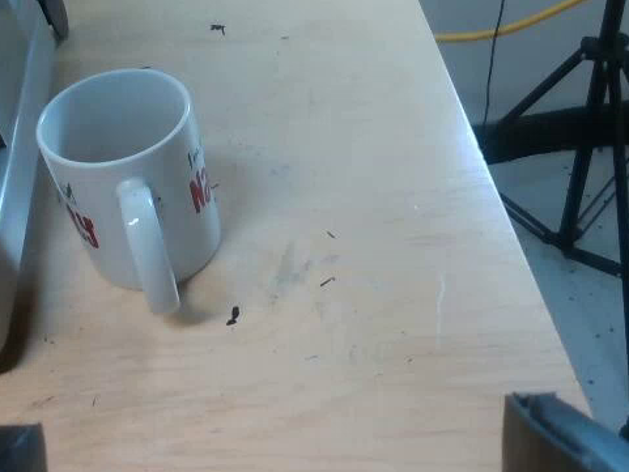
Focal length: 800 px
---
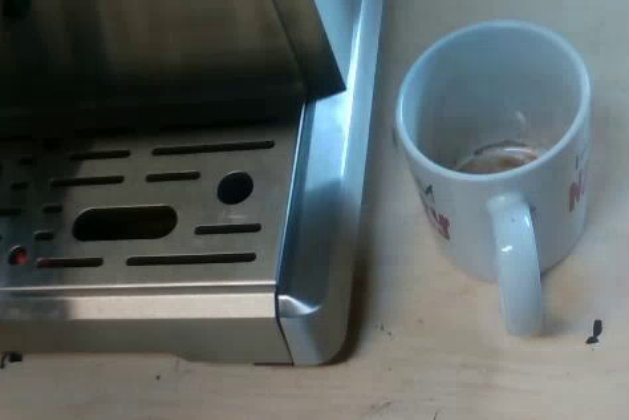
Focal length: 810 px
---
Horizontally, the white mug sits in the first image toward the left.
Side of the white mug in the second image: right.
